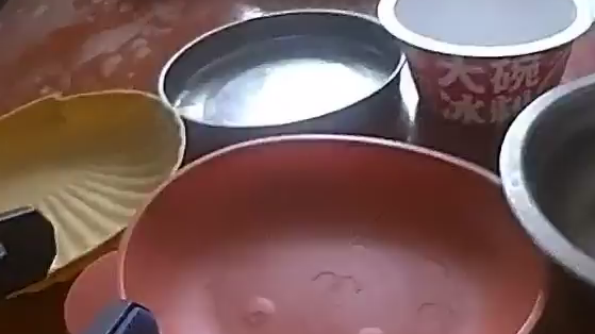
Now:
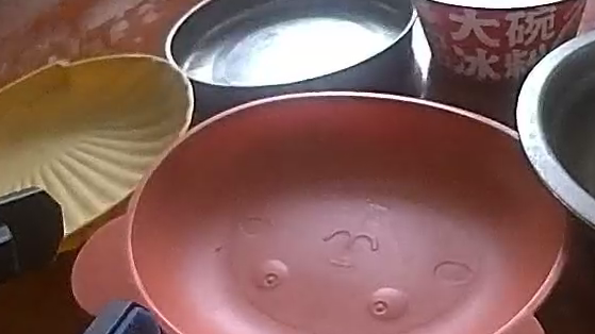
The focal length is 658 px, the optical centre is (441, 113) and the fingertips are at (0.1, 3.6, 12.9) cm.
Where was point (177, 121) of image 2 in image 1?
[169, 159]
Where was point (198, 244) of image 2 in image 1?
[188, 280]
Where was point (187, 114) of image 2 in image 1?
[179, 152]
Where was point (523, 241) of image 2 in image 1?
[503, 285]
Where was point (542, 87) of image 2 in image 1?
[525, 135]
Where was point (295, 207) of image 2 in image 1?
[283, 247]
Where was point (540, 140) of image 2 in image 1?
[522, 187]
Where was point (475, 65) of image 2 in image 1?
[461, 110]
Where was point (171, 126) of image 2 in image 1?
[163, 163]
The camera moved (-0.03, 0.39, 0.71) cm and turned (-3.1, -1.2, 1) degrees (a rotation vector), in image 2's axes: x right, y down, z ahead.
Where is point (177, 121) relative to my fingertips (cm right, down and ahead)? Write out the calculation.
In image 1: (169, 159)
Lens distortion: too large to triangulate
Estimated depth: about 28.3 cm
Right of the camera: about -12.0 cm
Down from the camera: about 0.3 cm
From the fingertips = (right, down, depth) - fingertips = (-12.0, 0.3, 28.3) - (0.1, 3.6, 12.9) = (-12.1, -3.3, 15.4) cm
If I closed now, would that point be between the fingertips? no
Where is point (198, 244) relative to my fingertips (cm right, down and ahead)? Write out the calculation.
In image 1: (188, 280)
Lens distortion: too large to triangulate
Estimated depth: about 22.9 cm
Right of the camera: about -9.0 cm
Down from the camera: about 4.8 cm
From the fingertips = (right, down, depth) - fingertips = (-9.0, 4.8, 22.9) - (0.1, 3.6, 12.9) = (-9.1, 1.2, 10.0) cm
If I closed now, would that point be between the fingertips? no
